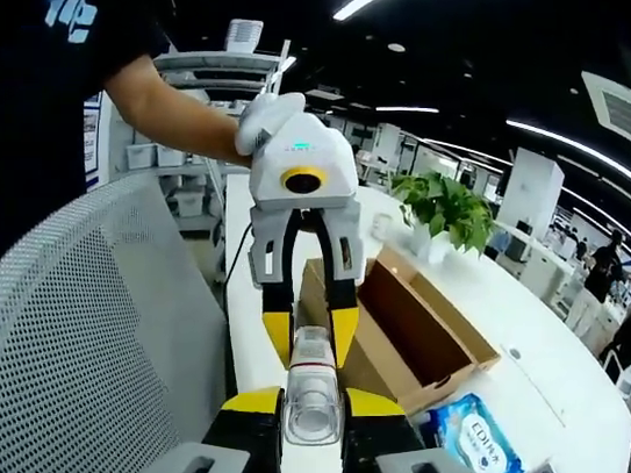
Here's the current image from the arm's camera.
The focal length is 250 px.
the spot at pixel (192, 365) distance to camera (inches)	8.7
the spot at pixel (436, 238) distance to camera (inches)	29.0
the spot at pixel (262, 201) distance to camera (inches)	7.1
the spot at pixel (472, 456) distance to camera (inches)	6.3
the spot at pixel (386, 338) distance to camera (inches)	15.7
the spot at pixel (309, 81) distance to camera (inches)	194.4
